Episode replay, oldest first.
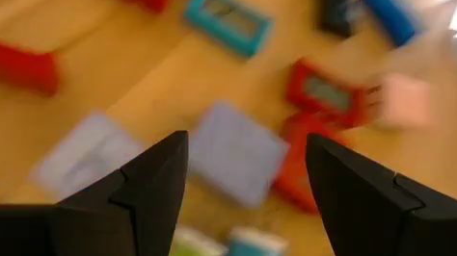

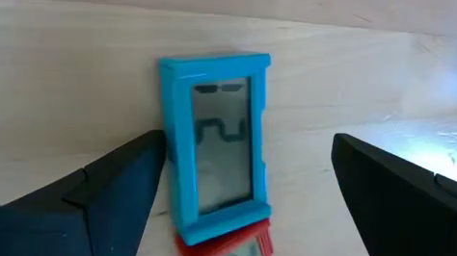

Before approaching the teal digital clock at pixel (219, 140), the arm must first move 9 mm to the left and 6 mm up.
